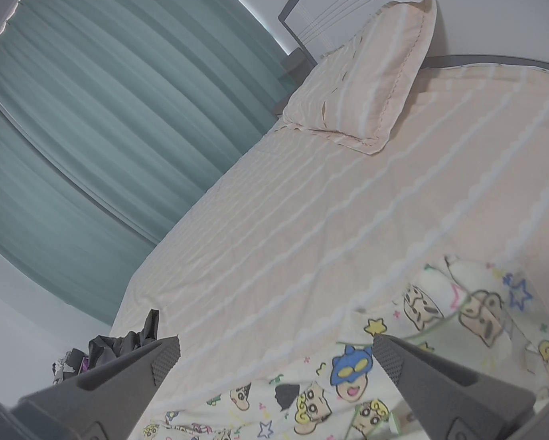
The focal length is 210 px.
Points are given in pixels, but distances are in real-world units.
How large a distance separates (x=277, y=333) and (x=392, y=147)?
37.6 cm

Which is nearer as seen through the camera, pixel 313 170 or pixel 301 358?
pixel 301 358

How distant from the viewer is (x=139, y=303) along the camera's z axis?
816mm

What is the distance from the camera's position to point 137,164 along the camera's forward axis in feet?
4.342

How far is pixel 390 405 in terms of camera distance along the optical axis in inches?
4.69

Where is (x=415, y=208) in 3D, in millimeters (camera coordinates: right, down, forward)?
(186, -19, 243)

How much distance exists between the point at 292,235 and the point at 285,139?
1.751 feet

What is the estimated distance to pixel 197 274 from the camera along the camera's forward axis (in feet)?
1.832

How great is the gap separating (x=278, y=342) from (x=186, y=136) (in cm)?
145.6

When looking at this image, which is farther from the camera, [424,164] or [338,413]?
[424,164]

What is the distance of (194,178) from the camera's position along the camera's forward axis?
1.474m

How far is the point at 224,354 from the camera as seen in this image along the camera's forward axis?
29.8 cm

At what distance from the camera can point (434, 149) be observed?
27.9cm

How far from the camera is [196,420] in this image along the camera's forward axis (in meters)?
0.225

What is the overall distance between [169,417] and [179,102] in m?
1.575

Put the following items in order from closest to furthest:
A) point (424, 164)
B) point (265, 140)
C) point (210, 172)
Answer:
point (424, 164) < point (265, 140) < point (210, 172)

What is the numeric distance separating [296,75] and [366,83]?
108.1 cm

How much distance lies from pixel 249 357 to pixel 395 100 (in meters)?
0.555

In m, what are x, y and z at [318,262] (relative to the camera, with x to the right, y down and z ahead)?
(0.066, 0.062, 0.298)

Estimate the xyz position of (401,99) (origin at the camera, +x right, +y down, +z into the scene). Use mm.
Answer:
(270, -262, 371)

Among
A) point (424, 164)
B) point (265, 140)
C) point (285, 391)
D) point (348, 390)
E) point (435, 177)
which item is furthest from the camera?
point (265, 140)

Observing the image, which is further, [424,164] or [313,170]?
[313,170]

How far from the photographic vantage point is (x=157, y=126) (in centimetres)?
125.6
